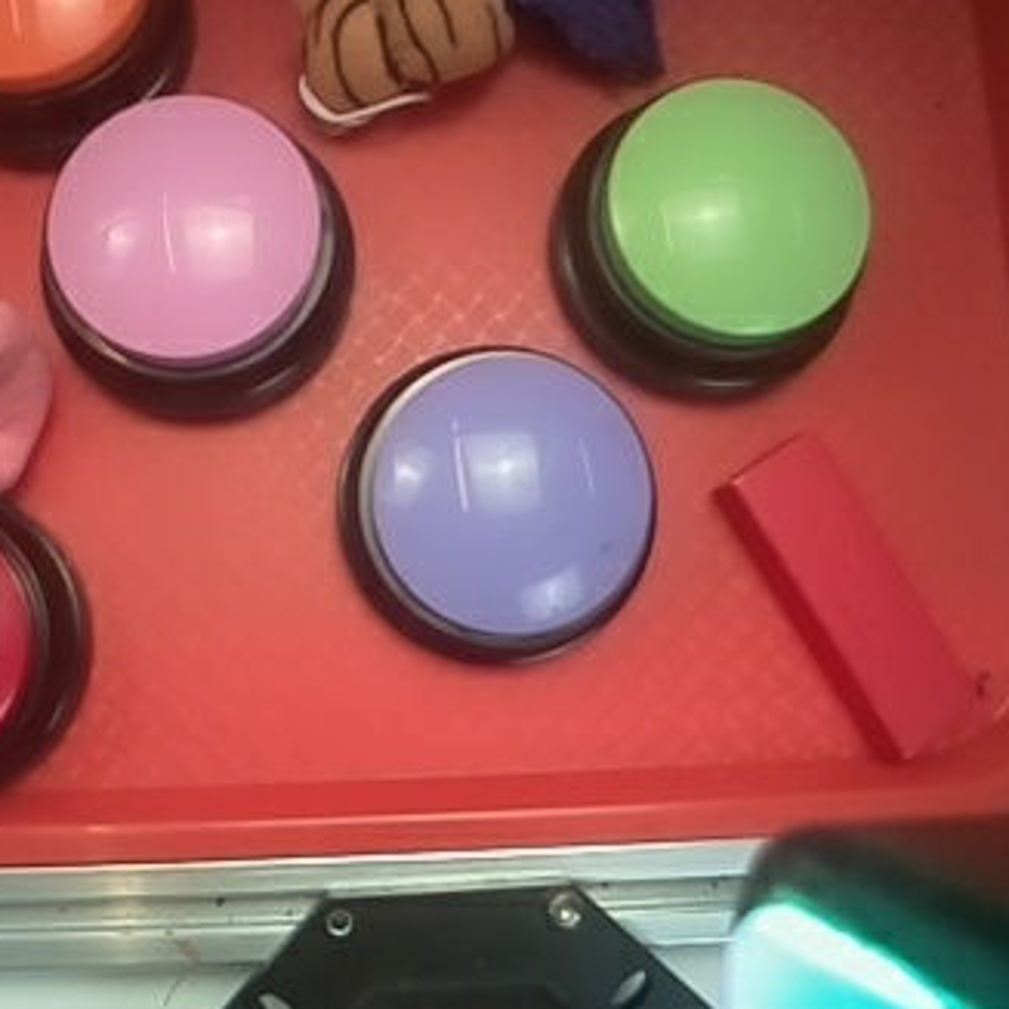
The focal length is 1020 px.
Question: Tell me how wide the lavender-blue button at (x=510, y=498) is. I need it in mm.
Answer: About 80 mm.

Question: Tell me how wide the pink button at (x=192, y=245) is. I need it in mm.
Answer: About 74 mm.

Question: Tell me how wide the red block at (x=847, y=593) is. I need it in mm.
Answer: About 34 mm.

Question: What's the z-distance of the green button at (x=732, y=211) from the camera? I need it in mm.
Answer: About 255 mm.

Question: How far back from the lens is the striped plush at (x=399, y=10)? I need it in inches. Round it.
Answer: About 10 in.

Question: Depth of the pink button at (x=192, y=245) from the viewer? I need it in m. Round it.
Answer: About 0.25 m.

